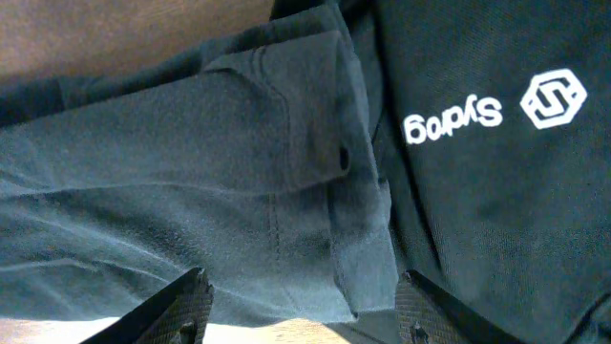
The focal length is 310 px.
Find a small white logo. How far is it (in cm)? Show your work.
Position in the image: (557, 82)
Edge pixels: (536, 75), (570, 121)
Size in pixels = sqrt((570 - 536)**2 + (121 - 75)**2) = 57 px
Actual size ~ 2.5 cm
Distance = focal length * actual size / size in pixels = 310 * 2.5 / 57 = 13.6 cm
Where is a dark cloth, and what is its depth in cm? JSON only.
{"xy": [149, 210], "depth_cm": 15.0}
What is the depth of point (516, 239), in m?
0.145
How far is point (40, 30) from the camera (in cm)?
16.2
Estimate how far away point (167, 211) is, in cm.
14.7
